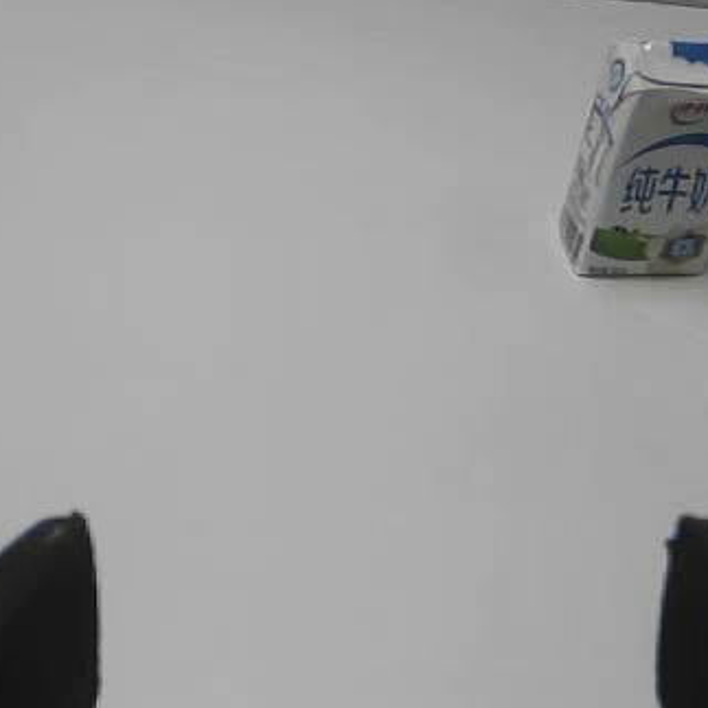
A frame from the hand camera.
How far must the jaws travel forward to reach the level of the blue-and-white milk carton near (663, 161)? [centimetres] No need to be exact. Write numbers in words.
Thirty-seven centimetres
Left/right offset of the blue-and-white milk carton near (663, 161) with respect to the end effector? [centimetres] No need to be exact. Write numbers in words.
Right by thirteen centimetres
